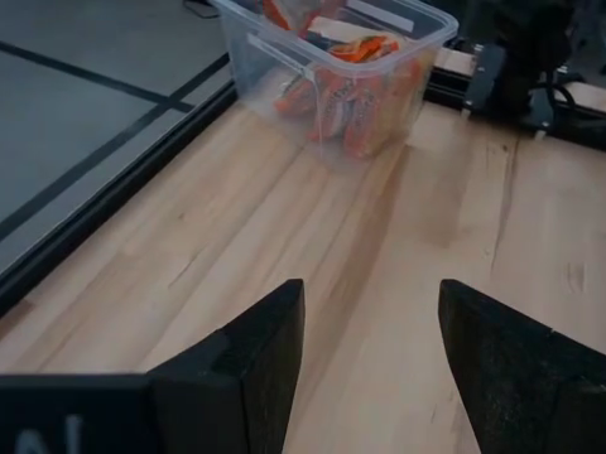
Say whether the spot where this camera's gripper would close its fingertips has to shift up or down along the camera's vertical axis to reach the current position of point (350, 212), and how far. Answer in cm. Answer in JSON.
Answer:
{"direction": "up", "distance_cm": 3.6}

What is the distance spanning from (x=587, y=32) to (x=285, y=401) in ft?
9.921

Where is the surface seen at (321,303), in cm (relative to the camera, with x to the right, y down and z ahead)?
(1.8, 7.1, 38.1)

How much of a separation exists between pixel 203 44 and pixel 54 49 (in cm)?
80.3

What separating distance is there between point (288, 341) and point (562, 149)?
590 millimetres

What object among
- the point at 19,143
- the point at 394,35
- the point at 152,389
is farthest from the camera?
the point at 19,143

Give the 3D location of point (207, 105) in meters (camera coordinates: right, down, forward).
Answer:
(-0.127, -0.163, 0.563)

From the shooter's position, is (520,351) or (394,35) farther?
(394,35)

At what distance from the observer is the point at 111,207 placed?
0.450m

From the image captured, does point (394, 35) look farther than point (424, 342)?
Yes

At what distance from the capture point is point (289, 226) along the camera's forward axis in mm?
443

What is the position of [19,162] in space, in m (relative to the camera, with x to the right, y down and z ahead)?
(-1.155, -0.266, 1.777)

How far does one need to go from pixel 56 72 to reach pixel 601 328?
8.566 feet

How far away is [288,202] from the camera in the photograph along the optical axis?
466 mm

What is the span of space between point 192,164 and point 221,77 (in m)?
1.934

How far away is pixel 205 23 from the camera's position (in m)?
2.699

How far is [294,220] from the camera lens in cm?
44.8

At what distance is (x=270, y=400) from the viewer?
0.074 meters

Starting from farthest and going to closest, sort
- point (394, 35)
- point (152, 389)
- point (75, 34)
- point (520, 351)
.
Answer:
1. point (75, 34)
2. point (394, 35)
3. point (520, 351)
4. point (152, 389)

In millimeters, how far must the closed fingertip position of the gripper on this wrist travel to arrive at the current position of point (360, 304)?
279

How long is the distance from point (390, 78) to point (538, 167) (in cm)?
24.8

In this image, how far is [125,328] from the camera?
1.196ft

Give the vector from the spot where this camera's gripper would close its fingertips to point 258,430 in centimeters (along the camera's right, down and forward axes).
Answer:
(-2.8, 1.3, -4.0)

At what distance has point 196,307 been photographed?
378 millimetres

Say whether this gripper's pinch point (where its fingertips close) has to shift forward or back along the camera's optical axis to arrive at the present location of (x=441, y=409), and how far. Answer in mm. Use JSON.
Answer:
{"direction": "forward", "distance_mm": 209}

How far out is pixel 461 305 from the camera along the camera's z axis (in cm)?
8.6

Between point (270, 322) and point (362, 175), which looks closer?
point (270, 322)
